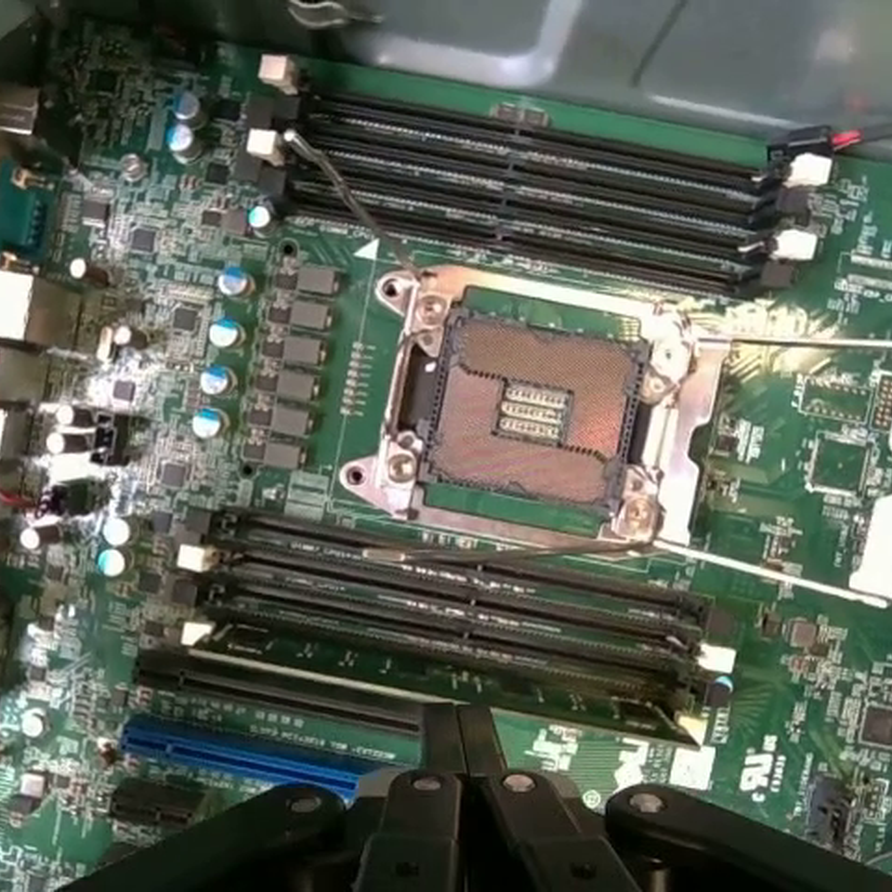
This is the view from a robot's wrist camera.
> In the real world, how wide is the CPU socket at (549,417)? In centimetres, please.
8.6 cm.
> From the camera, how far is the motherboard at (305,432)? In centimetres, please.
21.1 cm.
